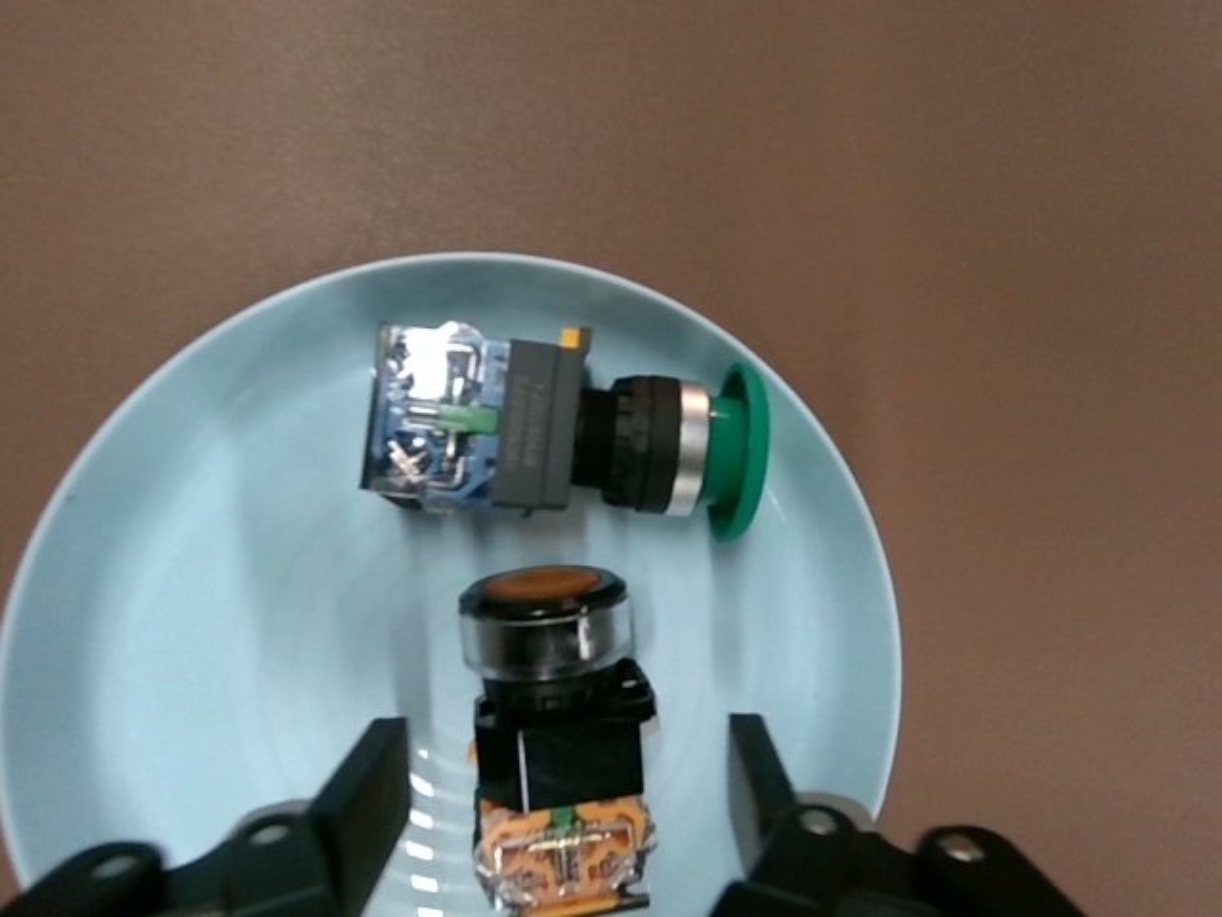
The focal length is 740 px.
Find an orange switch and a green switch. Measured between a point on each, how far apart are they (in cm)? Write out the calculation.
Orange switch: at (554, 736), depth: about 14.4 cm
Green switch: at (554, 426), depth: about 14.4 cm
Offset across the image: about 6.0 cm
Depth offset = 14.4 - 14.4 = 0.0 cm
Straight-line distance = sqrt(offset across the image^2 + depth offset^2) = sqrt(6.0^2 + 0.0^2) = 6.0 cm
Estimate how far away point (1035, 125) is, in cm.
19.1
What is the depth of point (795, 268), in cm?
18.1
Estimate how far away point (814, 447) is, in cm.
16.3
